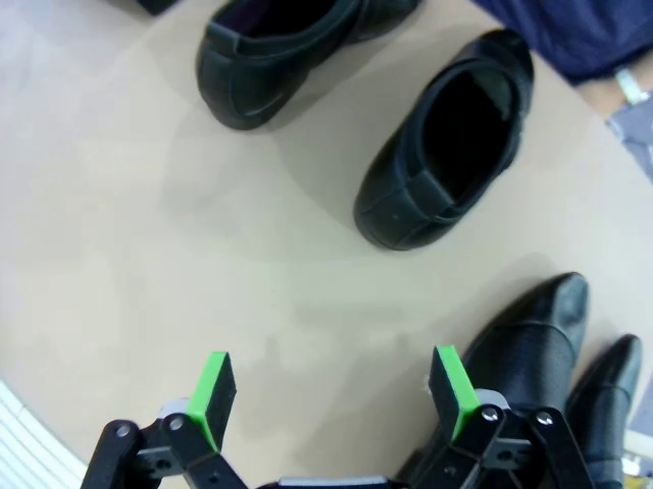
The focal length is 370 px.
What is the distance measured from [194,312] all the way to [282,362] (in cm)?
7.3

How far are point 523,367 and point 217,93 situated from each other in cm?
28.2

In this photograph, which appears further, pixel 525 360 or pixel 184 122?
pixel 184 122

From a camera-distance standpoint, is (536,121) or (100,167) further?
(536,121)

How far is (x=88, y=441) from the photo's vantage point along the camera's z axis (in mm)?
230

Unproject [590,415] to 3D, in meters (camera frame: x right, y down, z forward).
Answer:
(0.238, 0.147, 0.250)

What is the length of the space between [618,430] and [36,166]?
57.1cm

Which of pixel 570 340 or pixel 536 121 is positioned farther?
pixel 536 121

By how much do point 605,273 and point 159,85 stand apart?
461mm

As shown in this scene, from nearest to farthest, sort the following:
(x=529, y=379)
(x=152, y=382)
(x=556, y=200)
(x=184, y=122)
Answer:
(x=529, y=379) → (x=152, y=382) → (x=184, y=122) → (x=556, y=200)

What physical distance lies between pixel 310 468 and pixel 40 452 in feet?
0.782

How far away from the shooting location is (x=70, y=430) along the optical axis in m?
0.229

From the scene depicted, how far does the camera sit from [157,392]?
9.62 inches

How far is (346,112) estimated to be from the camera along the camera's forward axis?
0.941 ft

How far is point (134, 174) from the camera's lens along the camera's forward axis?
25.9 centimetres

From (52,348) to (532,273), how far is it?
1.350ft

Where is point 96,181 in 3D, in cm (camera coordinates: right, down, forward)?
(-18.4, -5.6, 25.5)

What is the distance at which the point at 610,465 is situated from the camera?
207mm

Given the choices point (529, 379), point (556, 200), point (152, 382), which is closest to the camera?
point (529, 379)

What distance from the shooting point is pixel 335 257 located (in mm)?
272

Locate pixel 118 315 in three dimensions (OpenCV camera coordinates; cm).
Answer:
(-15.6, 4.8, 24.7)

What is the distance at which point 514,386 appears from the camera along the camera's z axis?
0.222m

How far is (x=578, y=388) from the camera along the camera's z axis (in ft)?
0.930
